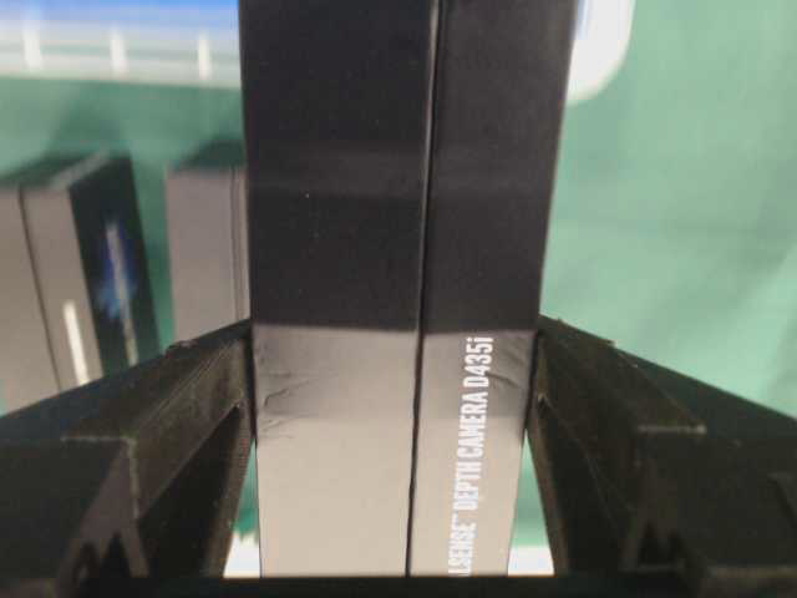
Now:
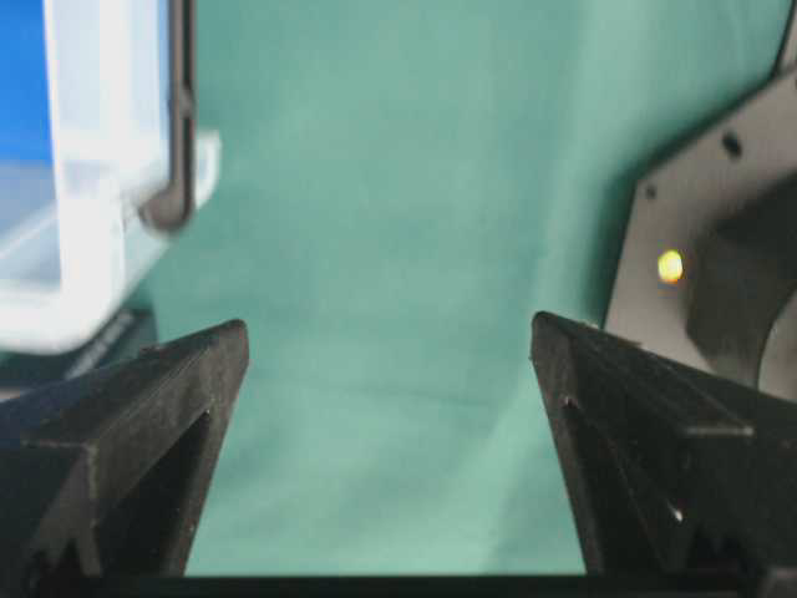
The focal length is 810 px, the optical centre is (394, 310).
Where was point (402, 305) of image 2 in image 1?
[707, 139]
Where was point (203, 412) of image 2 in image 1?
on the gripper
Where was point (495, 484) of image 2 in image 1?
[779, 316]
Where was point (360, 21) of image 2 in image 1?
out of view
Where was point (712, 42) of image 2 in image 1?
out of view
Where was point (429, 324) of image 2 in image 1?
[730, 157]
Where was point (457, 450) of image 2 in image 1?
[746, 283]
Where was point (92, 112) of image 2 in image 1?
out of view
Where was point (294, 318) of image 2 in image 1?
[604, 156]
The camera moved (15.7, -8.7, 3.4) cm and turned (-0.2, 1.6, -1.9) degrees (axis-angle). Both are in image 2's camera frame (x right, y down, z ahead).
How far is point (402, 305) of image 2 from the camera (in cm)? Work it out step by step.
In image 1: (707, 139)
Lens distortion: small
With the camera's turn undone = (707, 139) rotated by (0.2, -1.6, 1.9) degrees = (687, 148)
Parallax in x = 687 − 402 = 285 px
Pixels from centre = 687 − 394 = 293 px
Depth = (focal length × move right − pixels from centre × move ahead) / parallax = (810 × 15.7 − 293 × 3.4) / 285 = (12717 − 996.2) / 285 = 11720.8 / 285 = 41.1 cm
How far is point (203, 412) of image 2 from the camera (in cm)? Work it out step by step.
In image 1: it moves with the camera, so can't triangulate
Estimated depth ≈ 13.8 cm
